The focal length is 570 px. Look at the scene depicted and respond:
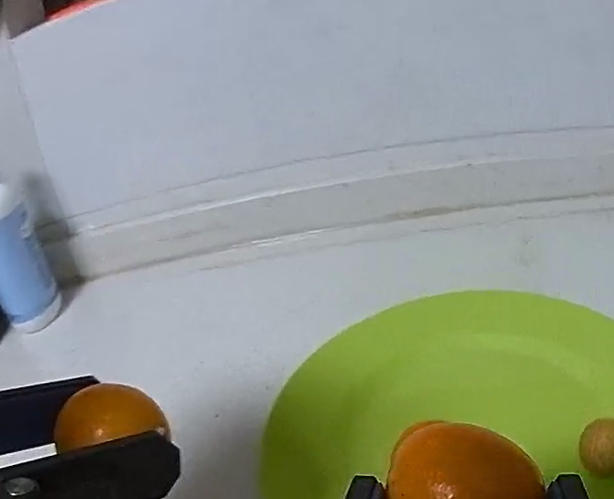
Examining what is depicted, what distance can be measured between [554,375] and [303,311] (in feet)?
0.61

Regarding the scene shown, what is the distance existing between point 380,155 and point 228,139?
0.13 metres

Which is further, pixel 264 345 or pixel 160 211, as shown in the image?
pixel 160 211

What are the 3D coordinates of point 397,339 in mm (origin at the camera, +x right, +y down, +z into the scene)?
(54, 54, 333)

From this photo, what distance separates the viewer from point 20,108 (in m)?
0.48

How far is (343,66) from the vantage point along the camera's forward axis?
45.3 cm

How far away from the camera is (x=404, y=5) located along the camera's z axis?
0.42 m

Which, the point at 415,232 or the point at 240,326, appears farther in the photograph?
the point at 415,232

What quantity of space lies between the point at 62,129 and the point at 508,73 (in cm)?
40.1

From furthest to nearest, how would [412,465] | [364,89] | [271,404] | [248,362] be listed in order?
[364,89] → [248,362] → [271,404] → [412,465]

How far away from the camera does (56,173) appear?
0.51 meters

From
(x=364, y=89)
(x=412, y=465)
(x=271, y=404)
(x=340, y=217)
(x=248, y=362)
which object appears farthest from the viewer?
(x=340, y=217)

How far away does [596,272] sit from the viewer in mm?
372

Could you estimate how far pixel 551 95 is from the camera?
448mm

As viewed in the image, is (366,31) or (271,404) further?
(366,31)

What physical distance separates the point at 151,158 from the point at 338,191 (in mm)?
174

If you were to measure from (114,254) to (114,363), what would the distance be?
150 mm

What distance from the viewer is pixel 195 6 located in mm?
436

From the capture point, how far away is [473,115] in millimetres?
465

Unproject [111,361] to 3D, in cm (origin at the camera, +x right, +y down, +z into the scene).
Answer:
(-15.4, 7.9, 41.4)

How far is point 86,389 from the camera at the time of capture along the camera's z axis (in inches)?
6.10

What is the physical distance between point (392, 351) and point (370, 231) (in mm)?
182

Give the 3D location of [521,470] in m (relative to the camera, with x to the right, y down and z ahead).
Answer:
(0.043, 0.045, 0.104)
